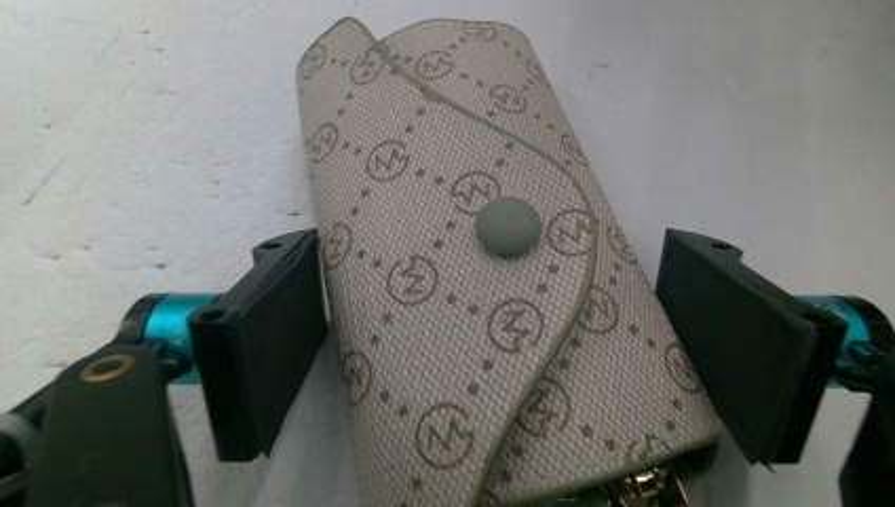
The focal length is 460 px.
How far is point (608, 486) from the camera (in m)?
0.069
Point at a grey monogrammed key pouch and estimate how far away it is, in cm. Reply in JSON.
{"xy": [526, 393], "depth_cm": 6.4}
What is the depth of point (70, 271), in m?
0.107
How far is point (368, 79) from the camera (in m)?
0.092
